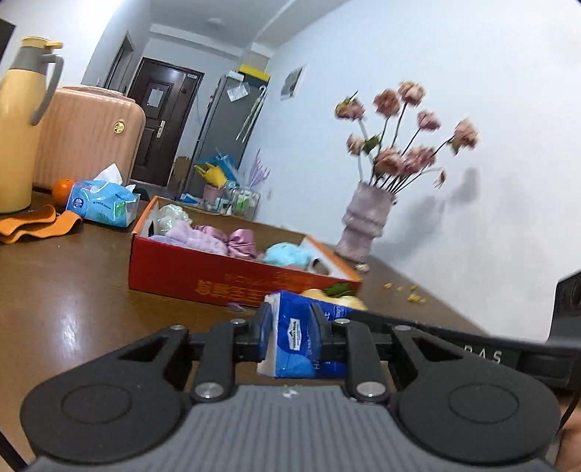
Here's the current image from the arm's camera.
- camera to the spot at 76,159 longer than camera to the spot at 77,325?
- Yes.
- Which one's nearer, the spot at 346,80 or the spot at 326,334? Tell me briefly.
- Looks like the spot at 326,334.
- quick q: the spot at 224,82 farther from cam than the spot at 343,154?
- Yes.
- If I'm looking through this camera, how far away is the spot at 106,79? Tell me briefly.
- 2.43 m, roughly.
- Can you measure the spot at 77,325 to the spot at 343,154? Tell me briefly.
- Estimated: 1.40 m.
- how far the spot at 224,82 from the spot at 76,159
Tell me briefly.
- Best guess: 2.84 m.
